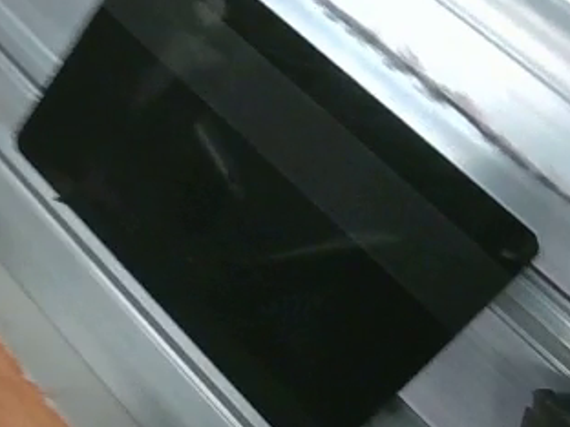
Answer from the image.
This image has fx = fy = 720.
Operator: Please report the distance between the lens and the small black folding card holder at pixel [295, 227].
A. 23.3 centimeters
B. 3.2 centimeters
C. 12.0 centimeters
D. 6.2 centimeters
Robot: C
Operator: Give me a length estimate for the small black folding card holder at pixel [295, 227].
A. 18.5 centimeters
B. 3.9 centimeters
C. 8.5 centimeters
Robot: C
